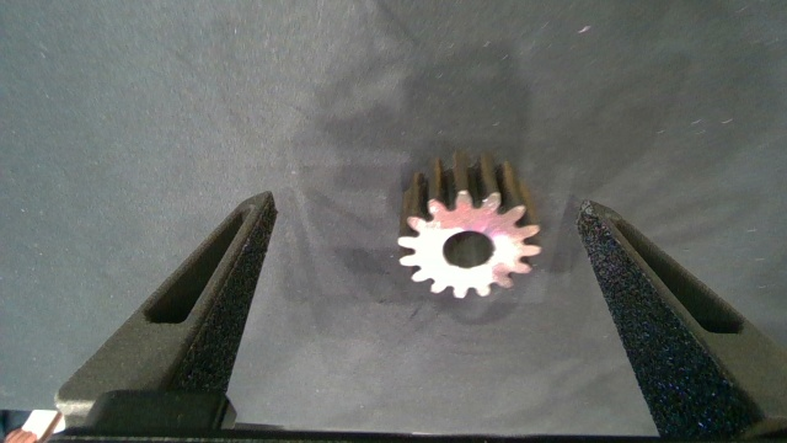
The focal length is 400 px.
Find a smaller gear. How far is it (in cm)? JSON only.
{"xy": [485, 254], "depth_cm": 12.2}
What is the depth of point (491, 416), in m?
0.223
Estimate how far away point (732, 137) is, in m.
0.117
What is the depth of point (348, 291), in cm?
16.9
